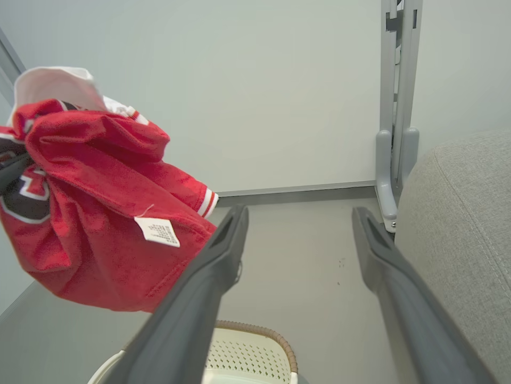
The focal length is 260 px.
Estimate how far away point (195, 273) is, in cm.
7.7
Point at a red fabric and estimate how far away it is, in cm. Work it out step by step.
Position in the image: (85, 252)
Opposite edges: (28, 272), (143, 124)
Size in pixels = sqrt((143 - 28)^2 + (272 - 124)^2) = 187 px
True size: about 12.9 cm
Distance from the camera = focal length * true size / size in pixels = 260 * 12.9 / 187 = 17.9 cm
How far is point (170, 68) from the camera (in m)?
0.67
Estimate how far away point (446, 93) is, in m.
0.62
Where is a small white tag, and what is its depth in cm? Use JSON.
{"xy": [156, 227], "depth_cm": 20.0}
